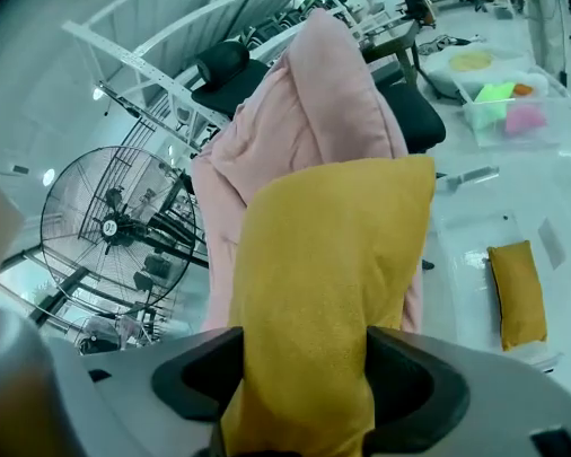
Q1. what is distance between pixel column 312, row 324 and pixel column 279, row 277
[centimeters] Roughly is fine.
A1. 3 cm

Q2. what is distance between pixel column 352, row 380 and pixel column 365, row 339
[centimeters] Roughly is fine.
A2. 2 cm

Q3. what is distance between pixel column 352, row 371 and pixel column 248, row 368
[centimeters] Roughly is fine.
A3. 5 cm

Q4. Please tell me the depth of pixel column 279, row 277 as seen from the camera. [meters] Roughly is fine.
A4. 0.08 m

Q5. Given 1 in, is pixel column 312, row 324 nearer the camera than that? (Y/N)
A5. N

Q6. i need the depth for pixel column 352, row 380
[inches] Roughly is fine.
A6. 2 in

